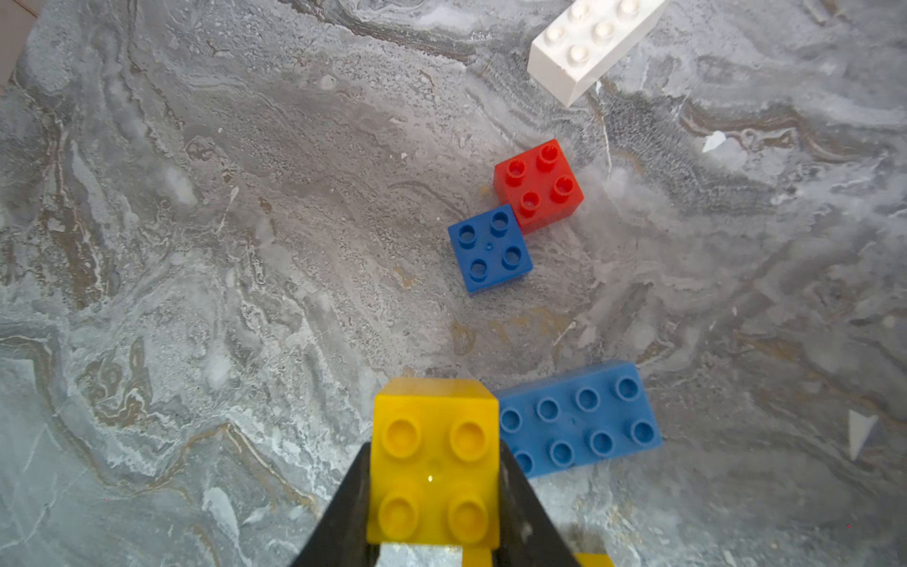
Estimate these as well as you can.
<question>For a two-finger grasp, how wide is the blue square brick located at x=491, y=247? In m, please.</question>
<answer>0.033 meters</answer>
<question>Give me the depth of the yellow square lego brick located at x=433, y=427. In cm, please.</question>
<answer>7.8 centimeters</answer>
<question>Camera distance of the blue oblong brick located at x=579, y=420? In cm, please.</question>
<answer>13.4 centimeters</answer>
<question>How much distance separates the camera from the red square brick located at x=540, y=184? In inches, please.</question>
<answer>6.0 inches</answer>
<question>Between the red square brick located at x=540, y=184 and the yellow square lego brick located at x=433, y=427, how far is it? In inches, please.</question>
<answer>4.6 inches</answer>
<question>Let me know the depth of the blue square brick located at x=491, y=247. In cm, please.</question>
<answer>14.8 centimeters</answer>
